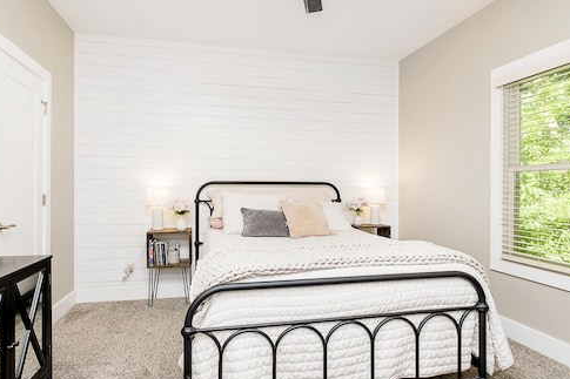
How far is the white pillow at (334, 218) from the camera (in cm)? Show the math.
Opposite edges: (330, 201), (340, 231)
Real span ≈ 32.0 cm
Span in the image = sqrt((340 - 330)^2 + (231 - 201)^2) = 32 px
Focal length ≈ 370 px
Distance = focal length * real span / span in the image = 370 * 32.0 / 32 = 370.0 cm
